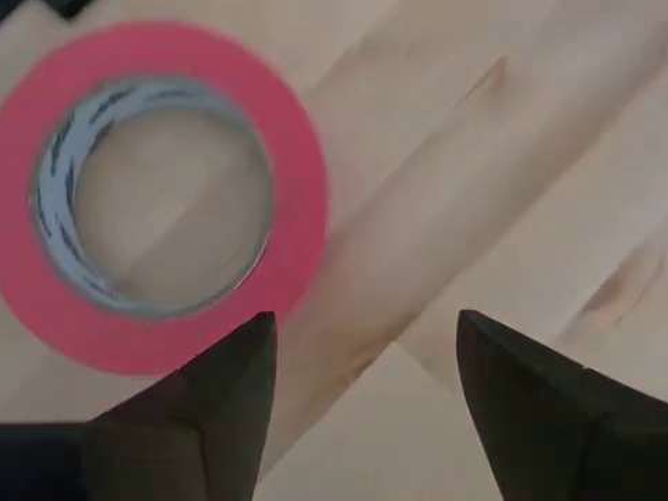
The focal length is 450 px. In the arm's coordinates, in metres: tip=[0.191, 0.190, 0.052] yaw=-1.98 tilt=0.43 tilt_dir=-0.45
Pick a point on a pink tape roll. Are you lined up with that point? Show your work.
Pink tape roll: at (166, 63)
Spot straight below the gripper: (352, 313)
Gap right in the picture ≈ -0.064 m
Gap up in the picture ≈ 0.085 m
Picture right, in the arm's axes = (cos(yaw), sin(yaw)) = (cos(-1.98), sin(-1.98)) = (-0.398, -0.917)
Picture up, in the arm's axes = (-sin(yaw), cos(yaw)) = (0.917, -0.398)
Move = gap right × picture right + gap up × picture up = -0.064 × (-0.398, -0.917) + 0.085 × (0.917, -0.398) = (0.103, 0.025) m
Goal = tip + move = (0.191, 0.190) + (0.103, 0.025) = (0.294, 0.215) m
Length of the move = √(0.103² + 0.025²) = 0.106 m
Lined up (within 0.02 m)? 0.106 ≥ 0.02, so no
